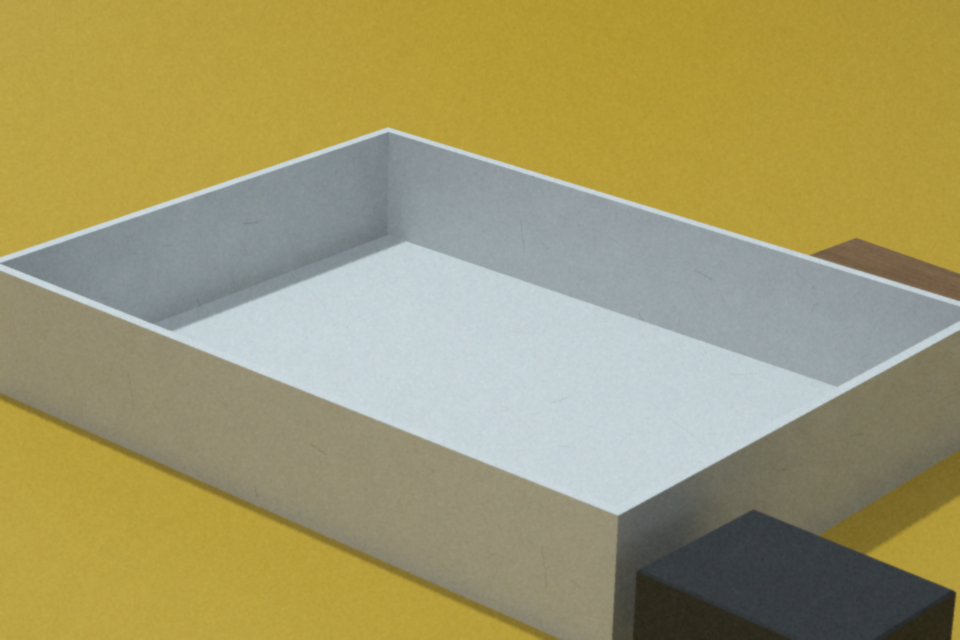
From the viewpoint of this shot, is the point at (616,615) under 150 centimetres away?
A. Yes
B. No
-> A.
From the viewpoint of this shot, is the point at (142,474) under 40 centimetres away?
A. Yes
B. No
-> B.
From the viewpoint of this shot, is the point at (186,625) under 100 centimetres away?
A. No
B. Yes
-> B.
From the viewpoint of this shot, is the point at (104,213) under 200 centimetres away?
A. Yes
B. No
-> A.
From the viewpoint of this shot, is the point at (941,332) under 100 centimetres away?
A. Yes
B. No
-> A.
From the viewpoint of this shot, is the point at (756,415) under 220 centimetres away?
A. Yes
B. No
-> A.
